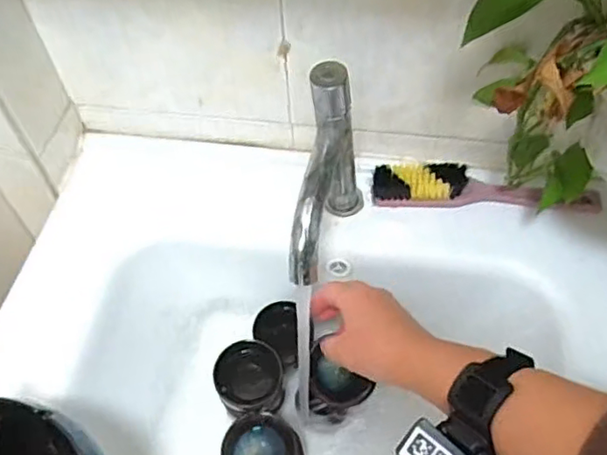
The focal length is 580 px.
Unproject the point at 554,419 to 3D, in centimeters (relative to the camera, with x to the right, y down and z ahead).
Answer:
(15.5, 11.9, 35.7)

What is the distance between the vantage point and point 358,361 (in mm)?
461

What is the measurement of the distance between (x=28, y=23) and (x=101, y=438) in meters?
0.386

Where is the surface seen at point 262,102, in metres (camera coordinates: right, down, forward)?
(-0.041, -0.127, 0.597)

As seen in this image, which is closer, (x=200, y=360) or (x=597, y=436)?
(x=597, y=436)

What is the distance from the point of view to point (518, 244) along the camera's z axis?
0.582 metres

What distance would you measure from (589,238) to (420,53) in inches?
9.94

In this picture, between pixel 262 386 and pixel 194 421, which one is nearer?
pixel 262 386

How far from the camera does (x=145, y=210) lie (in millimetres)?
661

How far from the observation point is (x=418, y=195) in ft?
1.900

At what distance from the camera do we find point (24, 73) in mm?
554

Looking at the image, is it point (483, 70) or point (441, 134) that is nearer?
point (483, 70)

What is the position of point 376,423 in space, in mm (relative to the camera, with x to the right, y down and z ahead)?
(74, 200, 592)

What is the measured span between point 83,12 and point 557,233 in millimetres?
498

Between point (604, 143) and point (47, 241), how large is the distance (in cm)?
51.4

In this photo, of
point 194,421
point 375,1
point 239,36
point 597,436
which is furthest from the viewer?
point 194,421

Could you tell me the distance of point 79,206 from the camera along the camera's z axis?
0.632 meters

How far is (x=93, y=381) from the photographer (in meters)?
0.536

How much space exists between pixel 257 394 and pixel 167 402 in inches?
4.76

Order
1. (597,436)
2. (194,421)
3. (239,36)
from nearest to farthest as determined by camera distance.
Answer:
(597,436) < (239,36) < (194,421)

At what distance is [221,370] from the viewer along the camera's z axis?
51.5 cm

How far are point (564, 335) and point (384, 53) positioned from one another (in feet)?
0.983

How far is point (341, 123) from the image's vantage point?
1.589ft
